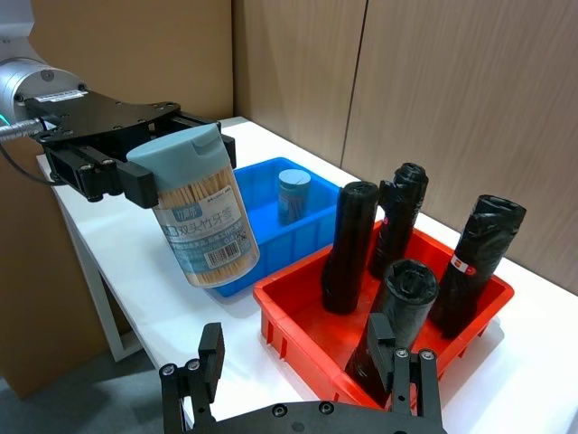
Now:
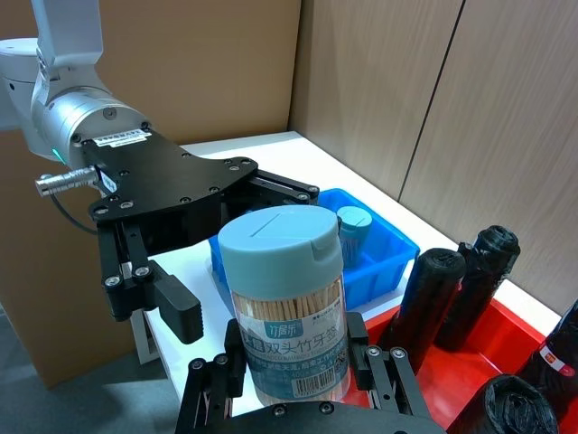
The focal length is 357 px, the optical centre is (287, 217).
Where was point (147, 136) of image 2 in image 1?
[84, 93]
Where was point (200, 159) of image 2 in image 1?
[131, 105]
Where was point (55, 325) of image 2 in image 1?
[21, 332]
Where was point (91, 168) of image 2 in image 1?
[36, 120]
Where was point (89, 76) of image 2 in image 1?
[25, 48]
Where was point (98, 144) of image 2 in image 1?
[40, 100]
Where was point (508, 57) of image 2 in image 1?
[413, 23]
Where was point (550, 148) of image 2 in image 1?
[455, 99]
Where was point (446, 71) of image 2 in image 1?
[365, 42]
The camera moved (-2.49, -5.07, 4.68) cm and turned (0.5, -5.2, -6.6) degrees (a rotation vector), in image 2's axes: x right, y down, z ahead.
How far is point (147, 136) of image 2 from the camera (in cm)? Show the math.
Same point in image 1: (84, 93)
Lens distortion: small
Without the rotation = (84, 93) rotated by (-0.5, 5.2, 6.6) degrees = (140, 82)
Disparity in y = 82 - 136 = -54 px
Pixels from centre = 82 - 217 = -135 px
Depth = (focal length * move down - pixels from centre * move ahead) / disparity = (357 * (-5.07) - (-135) * 4.68) / (-54) = (-1809.99 - (-631.8)) / (-54) = -1178.19 / (-54) = 21.8 cm
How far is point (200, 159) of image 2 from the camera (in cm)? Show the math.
Same point in image 1: (131, 105)
Lens distortion: small
Without the rotation = (131, 105) rotated by (-0.5, 5.2, 6.6) degrees = (182, 97)
Disparity in y = 97 - 159 = -62 px
Pixels from centre = 97 - 217 = -120 px
Depth = (focal length * move down - pixels from centre * move ahead) / disparity = (357 * (-5.07) - (-120) * 4.68) / (-62) = (-1809.99 - (-561.6)) / (-62) = -1248.39 / (-62) = 20.1 cm
